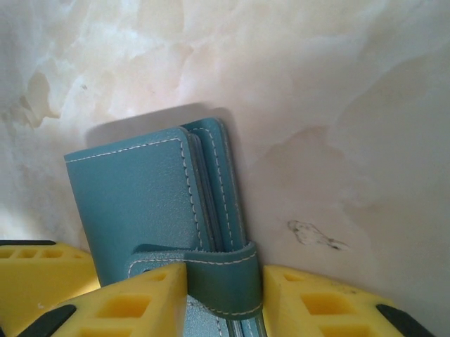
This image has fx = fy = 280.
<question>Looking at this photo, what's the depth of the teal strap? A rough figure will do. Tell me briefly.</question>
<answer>Around 84mm.</answer>
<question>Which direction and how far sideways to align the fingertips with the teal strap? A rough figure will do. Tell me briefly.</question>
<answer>Approximately 1mm left.</answer>
